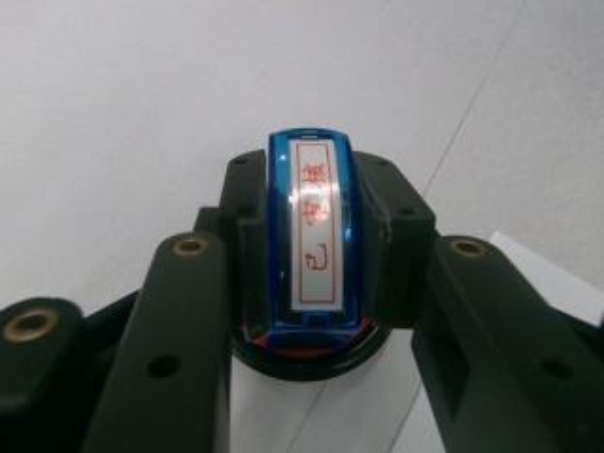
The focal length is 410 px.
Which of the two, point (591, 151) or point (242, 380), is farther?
point (591, 151)

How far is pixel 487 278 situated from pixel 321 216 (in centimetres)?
3.8

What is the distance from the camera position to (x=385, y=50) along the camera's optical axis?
19.4 centimetres

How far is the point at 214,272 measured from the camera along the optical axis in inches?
2.83

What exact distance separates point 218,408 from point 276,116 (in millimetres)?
142

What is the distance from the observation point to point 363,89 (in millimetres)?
184

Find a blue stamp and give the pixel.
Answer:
[310, 234]

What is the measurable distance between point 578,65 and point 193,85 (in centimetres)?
18.2

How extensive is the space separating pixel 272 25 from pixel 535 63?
0.13m

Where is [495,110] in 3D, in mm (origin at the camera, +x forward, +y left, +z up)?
(186, -86, 52)

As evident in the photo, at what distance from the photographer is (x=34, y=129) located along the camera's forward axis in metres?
0.16

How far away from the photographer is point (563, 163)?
7.04 inches

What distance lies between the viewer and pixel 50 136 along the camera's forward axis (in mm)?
161

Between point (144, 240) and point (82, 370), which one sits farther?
point (144, 240)

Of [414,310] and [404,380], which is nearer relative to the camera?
[414,310]

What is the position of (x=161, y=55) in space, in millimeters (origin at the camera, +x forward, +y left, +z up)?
(181, 64, 77)

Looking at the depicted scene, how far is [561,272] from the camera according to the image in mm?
159

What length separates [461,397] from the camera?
0.225ft
